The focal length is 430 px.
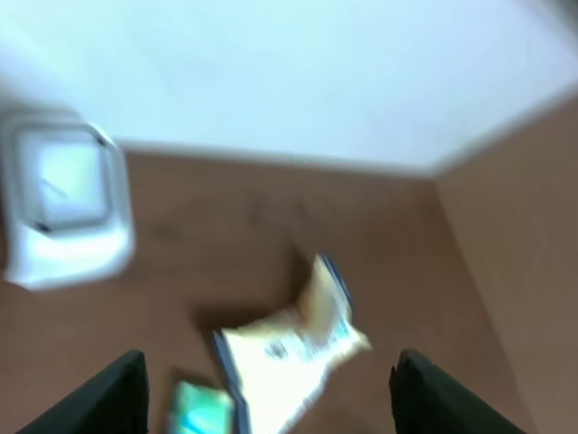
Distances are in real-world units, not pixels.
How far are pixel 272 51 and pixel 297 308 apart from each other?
31.3cm

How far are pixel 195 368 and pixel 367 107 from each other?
38.8cm

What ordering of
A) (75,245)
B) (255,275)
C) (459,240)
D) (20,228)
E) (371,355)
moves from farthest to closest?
(459,240)
(371,355)
(255,275)
(75,245)
(20,228)

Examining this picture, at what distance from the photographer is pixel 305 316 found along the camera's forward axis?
531 mm

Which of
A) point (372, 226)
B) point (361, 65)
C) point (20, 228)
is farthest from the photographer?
point (372, 226)

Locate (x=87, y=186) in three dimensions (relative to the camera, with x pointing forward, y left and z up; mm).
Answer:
(348, 169, 26)

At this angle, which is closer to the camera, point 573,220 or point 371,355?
point 371,355

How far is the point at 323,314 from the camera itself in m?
0.50

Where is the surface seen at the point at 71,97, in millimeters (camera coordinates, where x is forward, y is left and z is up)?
(368, 193, 105)

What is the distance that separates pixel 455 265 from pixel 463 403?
0.88 metres

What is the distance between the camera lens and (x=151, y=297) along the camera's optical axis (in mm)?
425

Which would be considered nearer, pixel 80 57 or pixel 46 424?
pixel 46 424

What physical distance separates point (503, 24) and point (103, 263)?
0.49 m

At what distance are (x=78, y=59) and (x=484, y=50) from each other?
45.9 centimetres

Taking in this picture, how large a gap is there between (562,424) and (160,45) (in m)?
0.94

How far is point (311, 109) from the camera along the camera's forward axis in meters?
0.53

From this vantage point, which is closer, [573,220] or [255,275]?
[255,275]

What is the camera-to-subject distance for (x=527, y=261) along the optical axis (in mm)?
854

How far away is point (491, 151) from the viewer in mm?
895

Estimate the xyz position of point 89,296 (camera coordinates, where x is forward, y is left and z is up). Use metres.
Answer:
(0.385, 0.185, -0.074)

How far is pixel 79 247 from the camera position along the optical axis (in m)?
0.34

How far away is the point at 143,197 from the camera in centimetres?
46.5

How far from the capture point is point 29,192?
1.028ft
